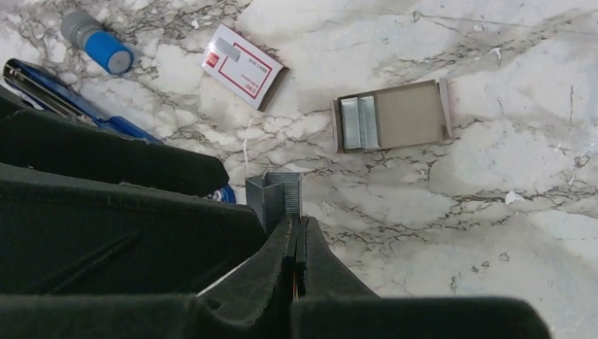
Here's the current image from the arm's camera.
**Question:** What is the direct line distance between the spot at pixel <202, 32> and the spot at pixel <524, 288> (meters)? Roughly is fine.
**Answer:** It's about 0.31 meters.

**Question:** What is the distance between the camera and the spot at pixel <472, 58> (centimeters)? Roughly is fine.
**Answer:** Close to 26 centimeters.

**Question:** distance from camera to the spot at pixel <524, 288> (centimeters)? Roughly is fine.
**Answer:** 25 centimeters or so.

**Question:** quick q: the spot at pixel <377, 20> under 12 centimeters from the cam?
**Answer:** no

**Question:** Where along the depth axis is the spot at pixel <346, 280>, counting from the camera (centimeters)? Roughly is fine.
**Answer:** Roughly 9 centimeters.

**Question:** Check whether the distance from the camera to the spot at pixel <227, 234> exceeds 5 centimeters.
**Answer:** yes

